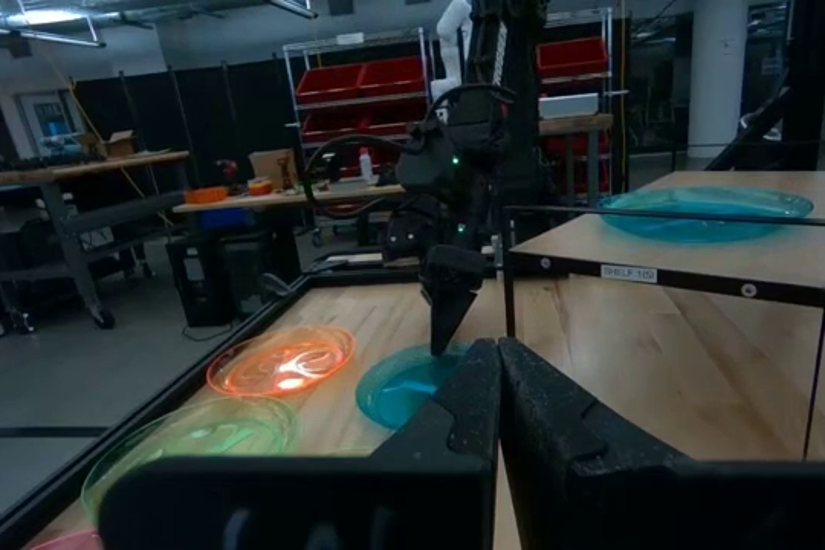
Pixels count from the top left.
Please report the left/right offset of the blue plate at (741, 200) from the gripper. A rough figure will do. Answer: 21 cm to the right
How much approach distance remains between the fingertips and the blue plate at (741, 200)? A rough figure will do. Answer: around 28 cm
